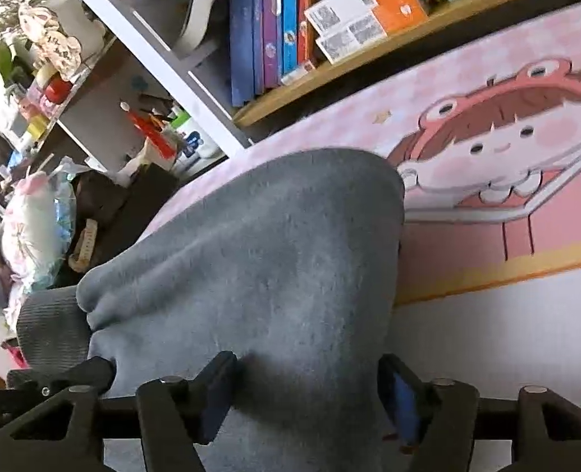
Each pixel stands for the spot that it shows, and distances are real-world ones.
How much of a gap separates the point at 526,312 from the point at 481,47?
1.074 feet

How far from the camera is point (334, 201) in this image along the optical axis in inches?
5.89

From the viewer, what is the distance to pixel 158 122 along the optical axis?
0.915 m

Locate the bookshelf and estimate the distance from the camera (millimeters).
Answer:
(319,13), 462 millimeters

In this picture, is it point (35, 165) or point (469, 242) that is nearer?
point (469, 242)

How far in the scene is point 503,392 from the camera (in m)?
0.130

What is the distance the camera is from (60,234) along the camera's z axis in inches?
26.36

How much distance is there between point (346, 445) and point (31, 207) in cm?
73.6

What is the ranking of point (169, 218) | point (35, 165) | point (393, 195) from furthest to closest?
point (35, 165) → point (169, 218) → point (393, 195)

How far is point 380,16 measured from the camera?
438mm

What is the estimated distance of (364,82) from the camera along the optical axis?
532 mm

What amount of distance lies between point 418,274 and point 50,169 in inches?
31.07

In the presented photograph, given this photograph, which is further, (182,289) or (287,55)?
(287,55)

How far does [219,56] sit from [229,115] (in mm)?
107

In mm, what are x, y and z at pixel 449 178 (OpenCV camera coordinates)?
(99, -37, 248)

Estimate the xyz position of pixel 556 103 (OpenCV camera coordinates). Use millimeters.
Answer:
(174, -91, 226)

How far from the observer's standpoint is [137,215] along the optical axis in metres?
0.713

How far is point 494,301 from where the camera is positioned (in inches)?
6.45
